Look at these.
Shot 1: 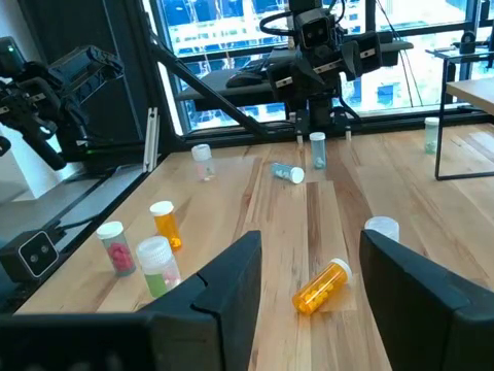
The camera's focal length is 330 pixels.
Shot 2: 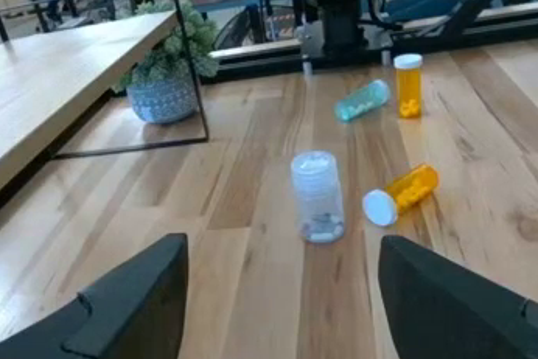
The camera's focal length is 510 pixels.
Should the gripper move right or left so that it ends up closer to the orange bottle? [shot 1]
left
